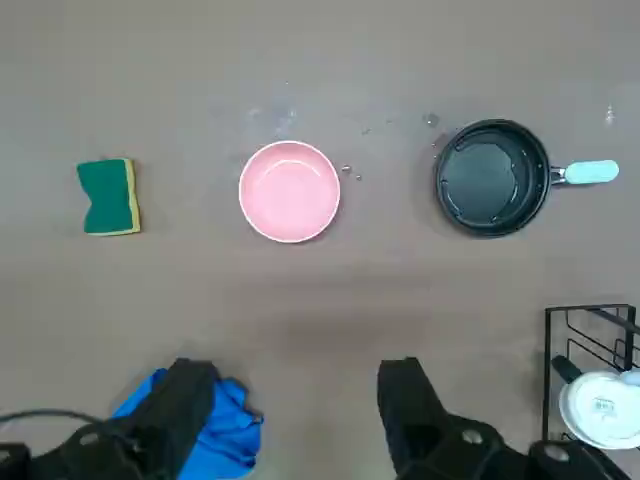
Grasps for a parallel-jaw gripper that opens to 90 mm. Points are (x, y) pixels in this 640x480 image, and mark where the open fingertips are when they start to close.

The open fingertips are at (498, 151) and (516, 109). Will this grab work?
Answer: Yes

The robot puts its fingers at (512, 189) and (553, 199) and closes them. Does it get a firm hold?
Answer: Yes

